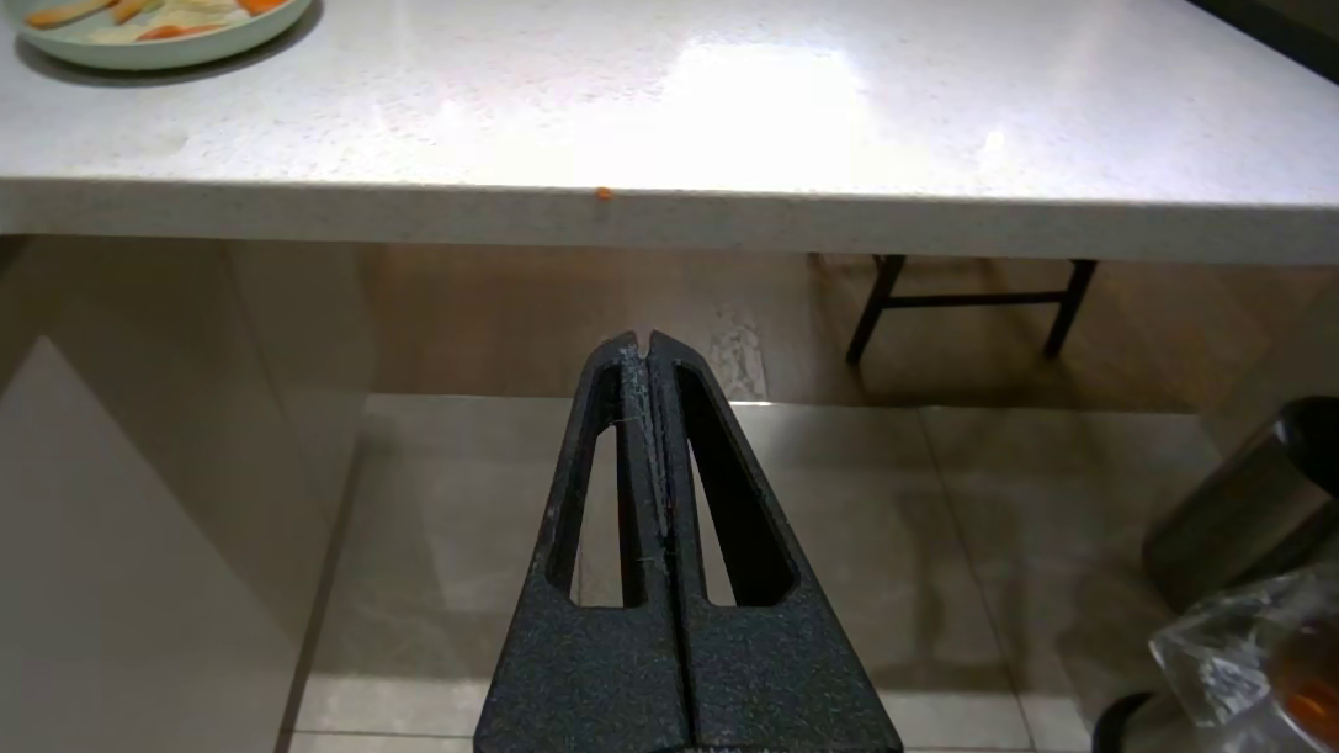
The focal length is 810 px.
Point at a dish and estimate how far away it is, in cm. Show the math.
Position in the image: (111, 8)
Endpoints: (1, 9), (307, 9)
Size in the image = 307 - 1 = 306 px
True size: about 20.0 cm
Distance = focal length * true size / size in the image = 810 * 20.0 / 306 = 52.9 cm
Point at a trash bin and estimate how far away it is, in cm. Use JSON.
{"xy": [1266, 519], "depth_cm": 105.2}
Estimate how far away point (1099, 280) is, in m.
1.772
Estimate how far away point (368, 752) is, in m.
1.089
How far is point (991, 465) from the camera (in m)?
1.427
